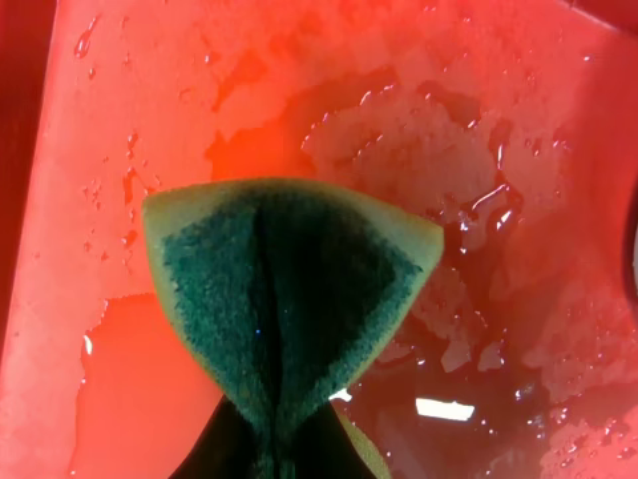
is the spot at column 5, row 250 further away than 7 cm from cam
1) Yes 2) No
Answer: 1) Yes
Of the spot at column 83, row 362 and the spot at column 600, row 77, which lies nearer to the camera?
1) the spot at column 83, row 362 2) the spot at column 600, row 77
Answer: 1) the spot at column 83, row 362
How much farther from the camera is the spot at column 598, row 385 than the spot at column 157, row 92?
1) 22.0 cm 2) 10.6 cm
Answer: 2) 10.6 cm
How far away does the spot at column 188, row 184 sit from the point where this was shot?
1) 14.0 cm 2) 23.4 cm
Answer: 1) 14.0 cm
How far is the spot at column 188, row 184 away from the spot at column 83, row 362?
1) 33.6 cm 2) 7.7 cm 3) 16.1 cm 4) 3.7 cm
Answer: 2) 7.7 cm
